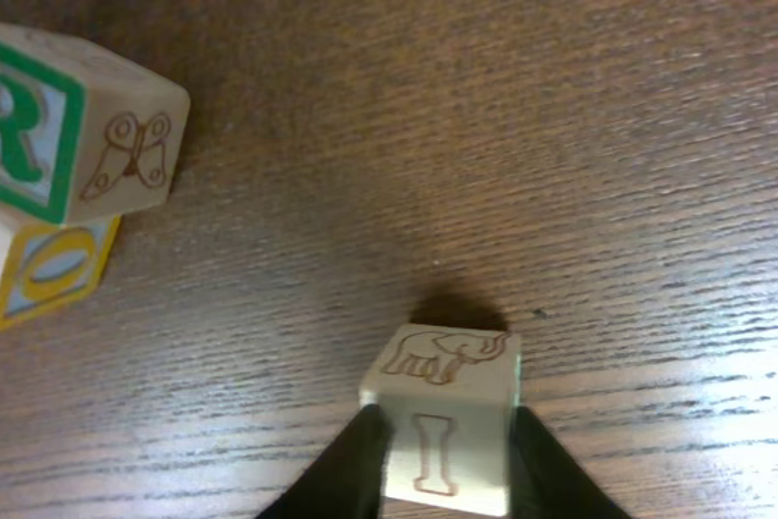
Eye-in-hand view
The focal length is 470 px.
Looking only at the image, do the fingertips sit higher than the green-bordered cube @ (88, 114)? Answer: No.
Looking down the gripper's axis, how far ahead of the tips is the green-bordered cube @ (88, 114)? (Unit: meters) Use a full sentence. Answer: Depth-wise, along the approach, the green-bordered cube @ (88, 114) lies in front of the fingers by 0.019 m.
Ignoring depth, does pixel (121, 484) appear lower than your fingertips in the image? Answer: Yes.
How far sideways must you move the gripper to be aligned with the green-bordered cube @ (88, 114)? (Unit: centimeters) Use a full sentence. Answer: Lining my fingers up with the green-bordered cube @ (88, 114) takes a sideways move of 6.8 cm to the left.
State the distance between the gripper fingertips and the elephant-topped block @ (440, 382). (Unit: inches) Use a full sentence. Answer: From the fingertips, the distance to the elephant-topped block @ (440, 382) comes to 0.4 in.
